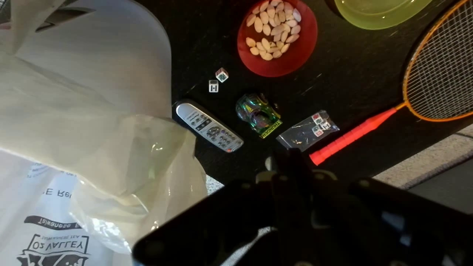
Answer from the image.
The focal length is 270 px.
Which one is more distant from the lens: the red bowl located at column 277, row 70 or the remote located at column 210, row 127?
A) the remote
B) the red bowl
A)
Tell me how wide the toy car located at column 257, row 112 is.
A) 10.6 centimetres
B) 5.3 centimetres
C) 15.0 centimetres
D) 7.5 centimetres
B)
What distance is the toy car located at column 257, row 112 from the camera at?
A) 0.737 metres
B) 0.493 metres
B)
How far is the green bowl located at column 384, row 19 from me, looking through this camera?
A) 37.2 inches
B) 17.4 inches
B)
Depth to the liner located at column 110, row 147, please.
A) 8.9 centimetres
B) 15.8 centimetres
B)
